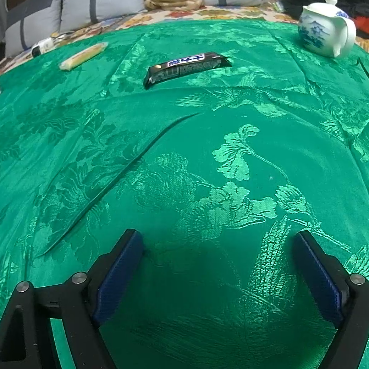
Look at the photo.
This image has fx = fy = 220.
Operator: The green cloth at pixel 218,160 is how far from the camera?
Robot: It's about 15.1 centimeters away.
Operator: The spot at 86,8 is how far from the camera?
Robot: It's about 84.7 centimeters away.
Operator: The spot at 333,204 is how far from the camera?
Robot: It's about 11.8 centimeters away.
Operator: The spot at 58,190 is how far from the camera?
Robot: It's about 15.4 centimeters away.
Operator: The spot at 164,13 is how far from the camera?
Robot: It's about 82.2 centimeters away.
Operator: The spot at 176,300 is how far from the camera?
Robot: It's about 10.3 centimeters away.
